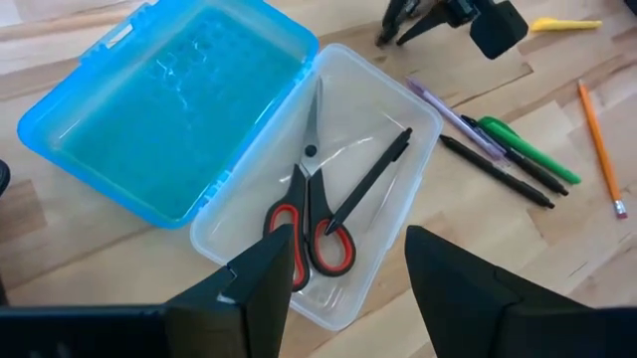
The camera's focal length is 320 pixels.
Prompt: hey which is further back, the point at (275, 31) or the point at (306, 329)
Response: the point at (275, 31)

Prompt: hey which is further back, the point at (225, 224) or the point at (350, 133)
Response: the point at (350, 133)

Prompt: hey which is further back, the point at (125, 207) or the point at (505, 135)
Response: the point at (505, 135)

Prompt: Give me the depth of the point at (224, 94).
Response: roughly 30.4 cm

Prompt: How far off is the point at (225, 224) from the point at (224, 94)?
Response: roughly 12.4 cm

